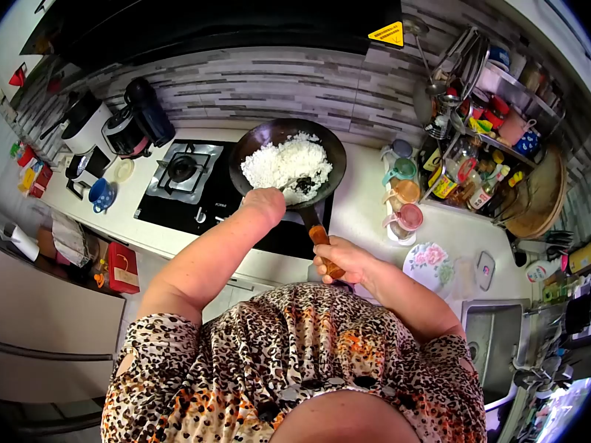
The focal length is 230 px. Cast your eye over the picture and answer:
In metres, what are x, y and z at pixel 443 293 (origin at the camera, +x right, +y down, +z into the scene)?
(0.483, 0.236, 0.601)

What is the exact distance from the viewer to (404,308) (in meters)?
0.344

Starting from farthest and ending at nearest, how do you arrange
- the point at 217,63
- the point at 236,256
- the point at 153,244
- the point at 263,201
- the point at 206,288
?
the point at 153,244 → the point at 217,63 → the point at 263,201 → the point at 236,256 → the point at 206,288

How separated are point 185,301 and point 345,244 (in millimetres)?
280

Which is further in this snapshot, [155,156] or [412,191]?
[155,156]

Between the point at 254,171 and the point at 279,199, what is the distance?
257 millimetres

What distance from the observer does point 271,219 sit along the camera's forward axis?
16.35 inches

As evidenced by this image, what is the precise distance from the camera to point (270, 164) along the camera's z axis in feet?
2.285

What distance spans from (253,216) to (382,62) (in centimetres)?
58.3

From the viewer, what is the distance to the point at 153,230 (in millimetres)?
699

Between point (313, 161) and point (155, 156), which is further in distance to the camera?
point (155, 156)

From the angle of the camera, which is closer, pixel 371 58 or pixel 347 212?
pixel 371 58

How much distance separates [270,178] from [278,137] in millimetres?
159

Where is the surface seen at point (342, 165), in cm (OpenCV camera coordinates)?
(13.3, -15.8, 62.6)

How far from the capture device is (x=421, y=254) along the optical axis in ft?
2.154

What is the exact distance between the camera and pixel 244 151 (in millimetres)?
680

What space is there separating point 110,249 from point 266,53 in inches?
60.16

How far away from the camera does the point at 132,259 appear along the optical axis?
53.75 inches

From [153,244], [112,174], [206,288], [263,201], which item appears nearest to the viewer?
[206,288]

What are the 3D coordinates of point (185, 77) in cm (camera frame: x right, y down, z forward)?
(-42.3, -55.3, 67.2)

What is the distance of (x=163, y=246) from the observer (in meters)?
0.688

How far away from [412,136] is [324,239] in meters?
0.639

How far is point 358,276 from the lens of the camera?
0.383 meters
